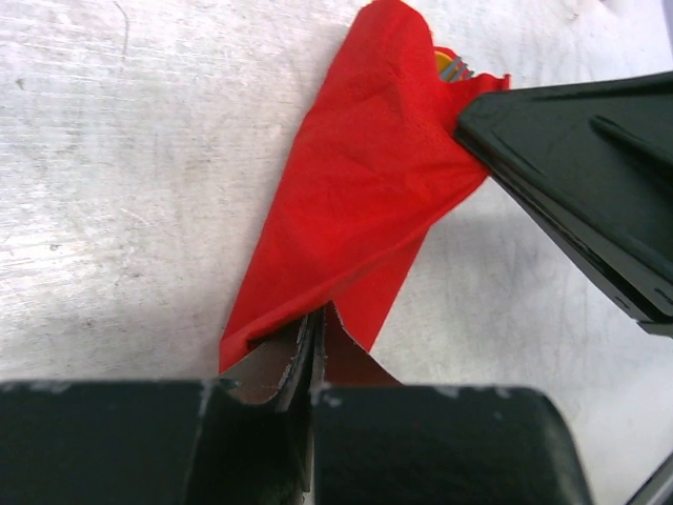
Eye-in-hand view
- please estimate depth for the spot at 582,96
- The distance between the lens and the spot at 582,96 is 111 mm.
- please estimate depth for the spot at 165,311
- The distance between the lens and the spot at 165,311 is 137 mm.
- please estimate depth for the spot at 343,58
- The distance between the lens and the spot at 343,58 is 157 mm.
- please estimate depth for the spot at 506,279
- The distance between the lens and the spot at 506,279 is 239 mm.
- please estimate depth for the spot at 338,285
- The distance between the lens and the spot at 338,285 is 127 mm.
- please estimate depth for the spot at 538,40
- The distance between the lens and the spot at 538,40 is 294 mm.
